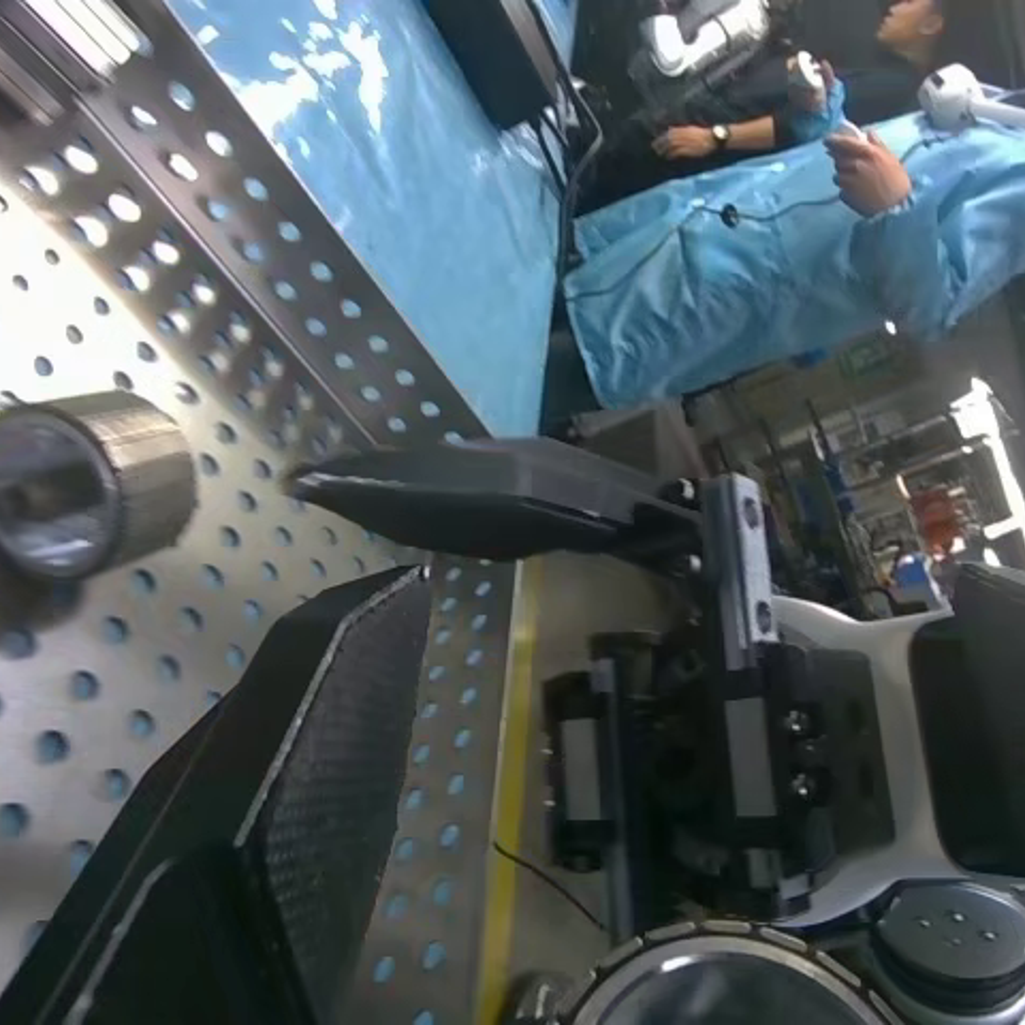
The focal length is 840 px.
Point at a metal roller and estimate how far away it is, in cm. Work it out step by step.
Location: (84, 479)
Opposite edges: (70, 397), (98, 570)
Size in the image = √((98 − 70)² + (570 − 397)²) = 175 px
Physical size ≈ 3.3 cm
Depth = focal length × physical size ÷ size in the image = 840 × 3.3 ÷ 175 = 15.8 cm
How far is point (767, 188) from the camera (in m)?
1.247
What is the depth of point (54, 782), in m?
0.158
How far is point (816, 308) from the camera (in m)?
1.246
